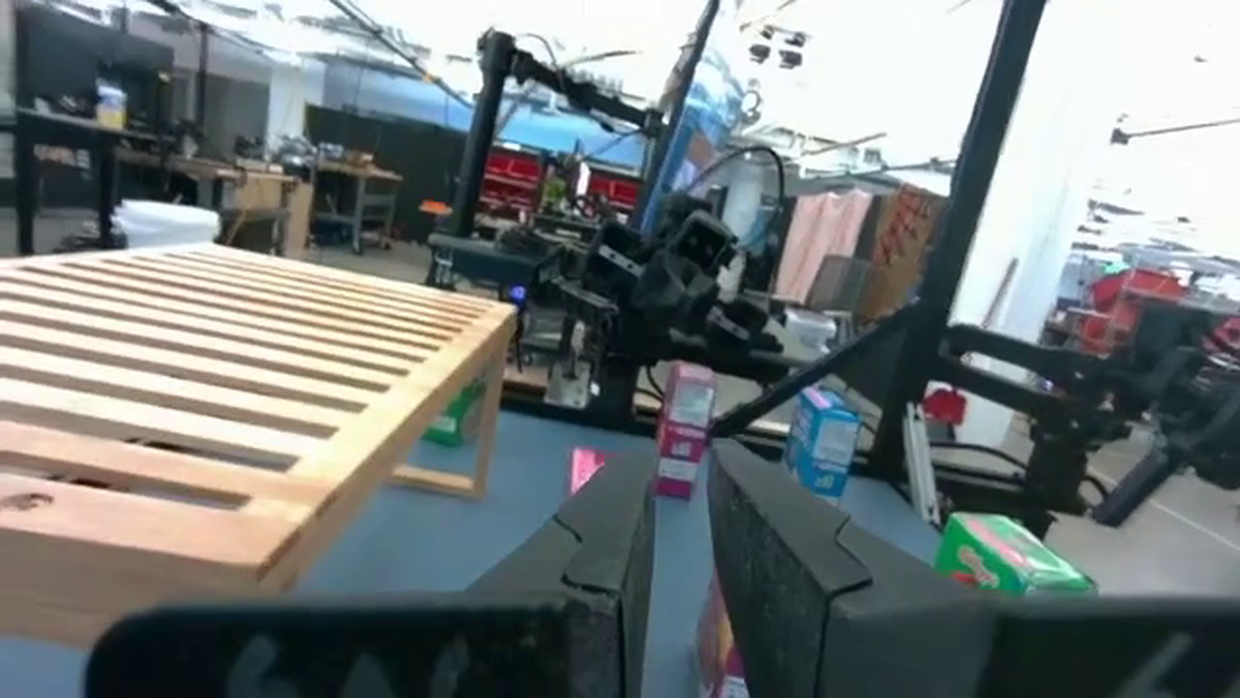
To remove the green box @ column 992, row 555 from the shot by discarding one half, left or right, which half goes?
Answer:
right
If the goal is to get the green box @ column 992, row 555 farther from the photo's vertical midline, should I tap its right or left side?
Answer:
left
